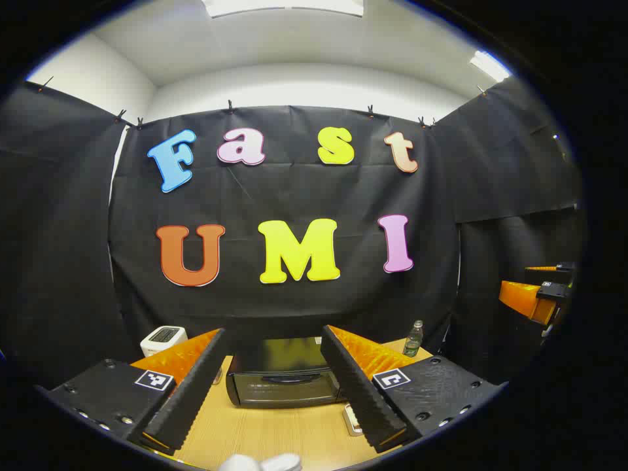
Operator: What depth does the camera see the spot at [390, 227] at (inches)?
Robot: About 38.7 in.
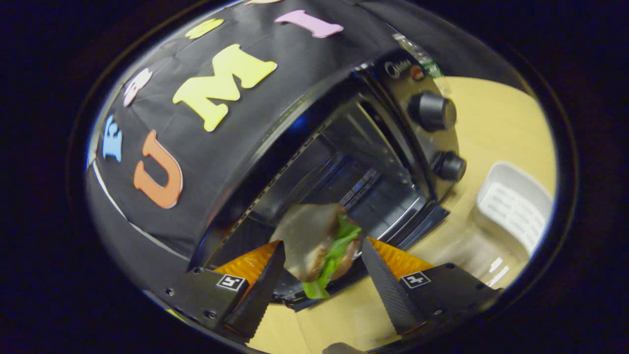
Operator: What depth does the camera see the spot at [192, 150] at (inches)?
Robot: About 18.7 in.
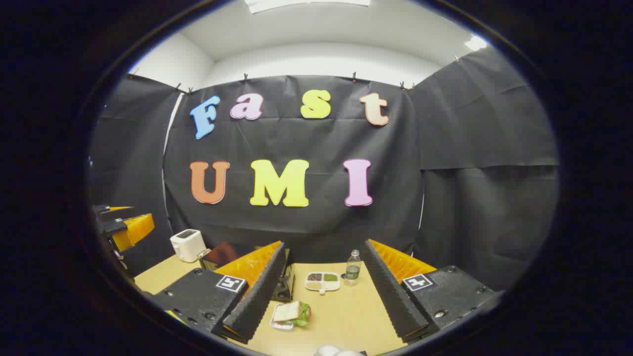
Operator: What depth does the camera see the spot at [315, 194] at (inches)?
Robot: About 35.0 in.
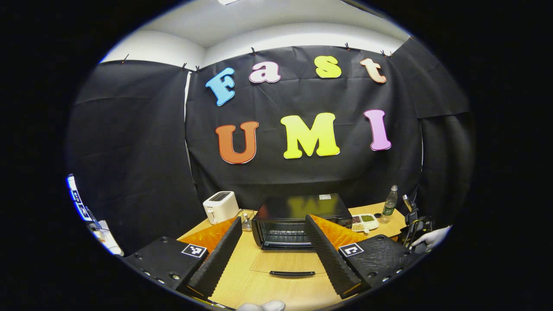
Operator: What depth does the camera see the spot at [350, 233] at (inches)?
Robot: About 3.5 in.
